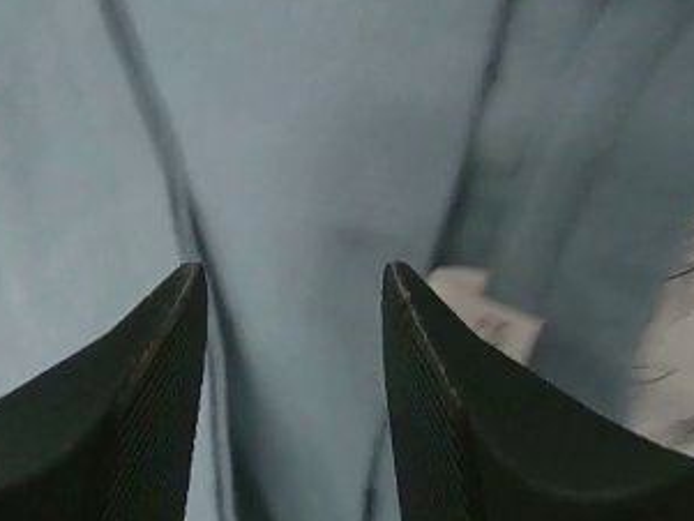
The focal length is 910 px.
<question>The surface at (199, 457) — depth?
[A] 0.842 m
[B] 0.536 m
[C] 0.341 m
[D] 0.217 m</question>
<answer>[D]</answer>
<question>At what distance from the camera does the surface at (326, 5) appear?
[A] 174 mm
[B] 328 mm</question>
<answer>[A]</answer>
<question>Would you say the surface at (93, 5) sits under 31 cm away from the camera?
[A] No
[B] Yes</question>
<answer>[B]</answer>
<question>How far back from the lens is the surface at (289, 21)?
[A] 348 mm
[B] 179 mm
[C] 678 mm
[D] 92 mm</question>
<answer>[B]</answer>
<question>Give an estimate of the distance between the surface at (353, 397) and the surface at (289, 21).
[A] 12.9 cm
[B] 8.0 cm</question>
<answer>[B]</answer>
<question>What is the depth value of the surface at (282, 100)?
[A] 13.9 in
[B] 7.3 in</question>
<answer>[B]</answer>
